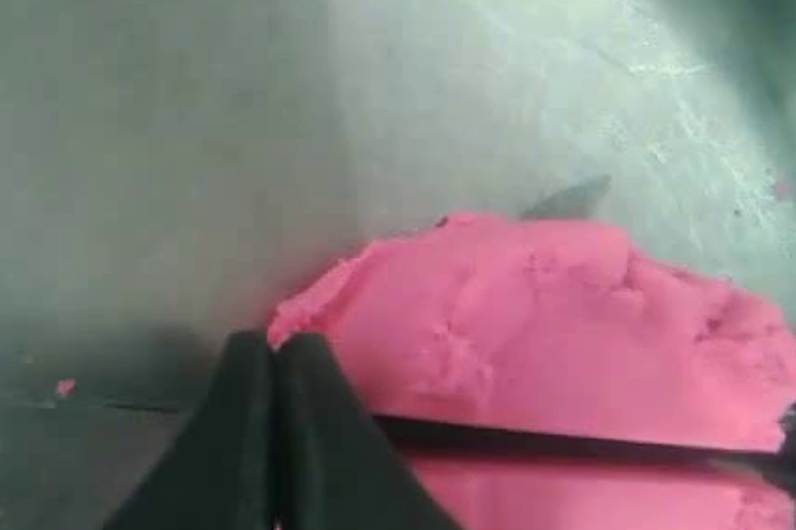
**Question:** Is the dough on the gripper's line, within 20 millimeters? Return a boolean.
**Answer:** False

